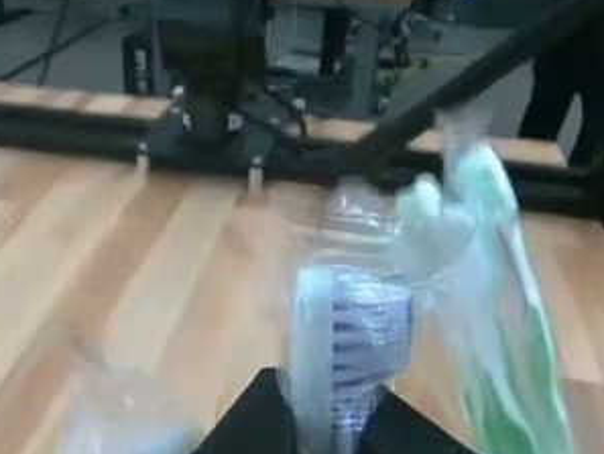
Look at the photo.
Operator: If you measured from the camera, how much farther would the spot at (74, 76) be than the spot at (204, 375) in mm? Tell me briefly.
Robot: Just about 3137 millimeters.
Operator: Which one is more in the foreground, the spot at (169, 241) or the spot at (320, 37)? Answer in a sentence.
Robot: The nearer one is the spot at (169, 241).
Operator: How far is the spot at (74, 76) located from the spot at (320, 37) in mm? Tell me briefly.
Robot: Approximately 1321 millimeters.
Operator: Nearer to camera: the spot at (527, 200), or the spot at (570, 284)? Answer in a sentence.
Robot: The spot at (570, 284) is nearer the lens.
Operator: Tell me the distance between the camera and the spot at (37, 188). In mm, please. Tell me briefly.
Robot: About 568 millimeters from the camera.
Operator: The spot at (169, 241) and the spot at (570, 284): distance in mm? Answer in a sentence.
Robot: It comes to 303 millimeters.
